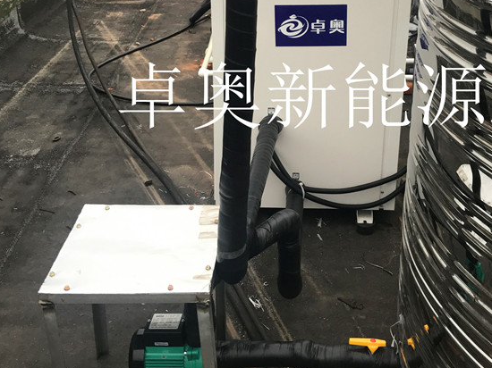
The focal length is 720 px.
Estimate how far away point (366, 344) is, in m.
1.98
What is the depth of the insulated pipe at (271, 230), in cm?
204.6
